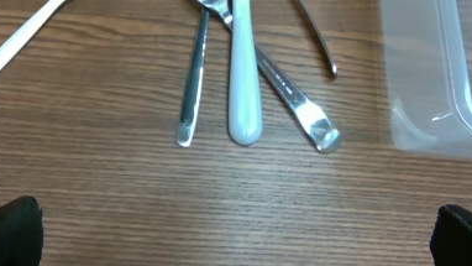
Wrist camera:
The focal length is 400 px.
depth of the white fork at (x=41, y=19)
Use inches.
10.9 inches.
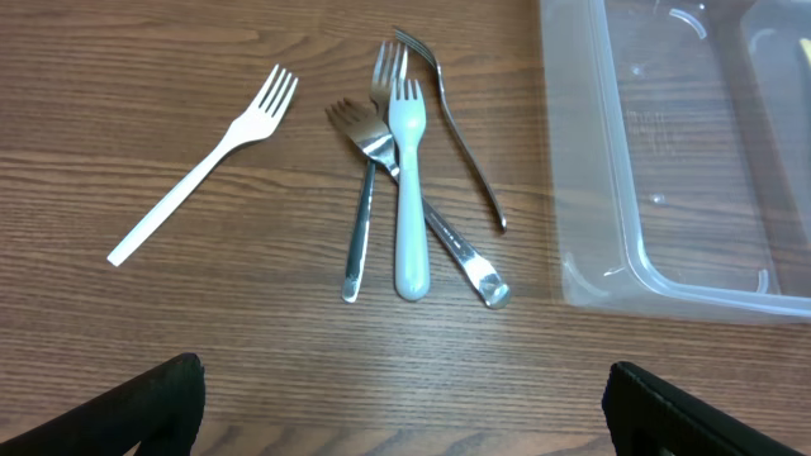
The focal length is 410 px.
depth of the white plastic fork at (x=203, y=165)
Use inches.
10.9 inches.
